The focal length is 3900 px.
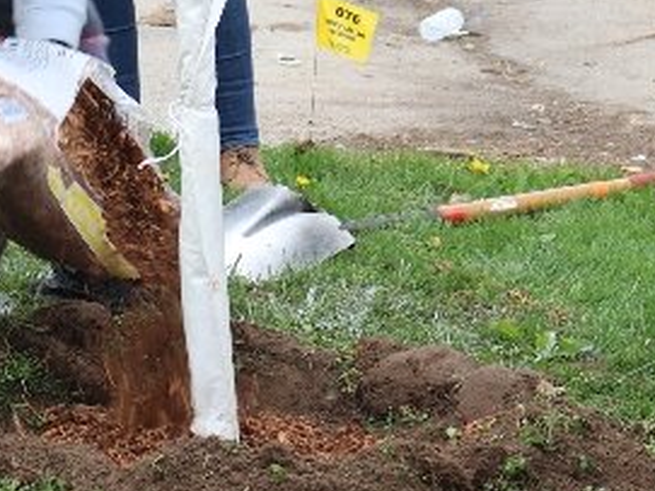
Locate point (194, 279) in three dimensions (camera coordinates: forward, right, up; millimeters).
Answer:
(6665, -227, -58)

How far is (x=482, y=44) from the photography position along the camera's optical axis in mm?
13320

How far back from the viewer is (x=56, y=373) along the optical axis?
7.63 metres

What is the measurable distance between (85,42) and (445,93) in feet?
13.5

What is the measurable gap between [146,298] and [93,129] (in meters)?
0.35

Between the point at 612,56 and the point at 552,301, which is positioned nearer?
the point at 552,301

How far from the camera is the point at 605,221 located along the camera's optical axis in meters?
9.43

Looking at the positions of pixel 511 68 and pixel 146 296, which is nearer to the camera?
pixel 146 296

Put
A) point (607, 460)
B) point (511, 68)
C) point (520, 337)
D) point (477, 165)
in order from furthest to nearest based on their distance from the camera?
point (511, 68) > point (477, 165) > point (520, 337) > point (607, 460)

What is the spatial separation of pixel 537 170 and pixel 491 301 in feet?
6.31

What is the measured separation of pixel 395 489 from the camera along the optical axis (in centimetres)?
655

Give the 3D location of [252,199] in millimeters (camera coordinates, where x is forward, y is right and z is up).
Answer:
(9002, -173, 106)

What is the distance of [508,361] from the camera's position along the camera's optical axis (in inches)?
310

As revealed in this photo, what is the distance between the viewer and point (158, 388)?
23.9 feet

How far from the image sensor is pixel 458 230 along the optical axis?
9.31 meters

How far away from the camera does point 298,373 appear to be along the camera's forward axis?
7.64 meters

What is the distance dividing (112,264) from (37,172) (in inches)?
11.7

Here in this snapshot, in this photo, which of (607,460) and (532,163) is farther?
(532,163)

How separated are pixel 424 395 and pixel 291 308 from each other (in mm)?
983

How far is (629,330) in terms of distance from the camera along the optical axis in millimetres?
8126

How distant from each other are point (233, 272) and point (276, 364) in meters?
0.93

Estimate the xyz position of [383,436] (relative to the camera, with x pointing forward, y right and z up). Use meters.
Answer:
(7.29, 0.10, -0.36)

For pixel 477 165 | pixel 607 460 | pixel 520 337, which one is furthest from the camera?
pixel 477 165
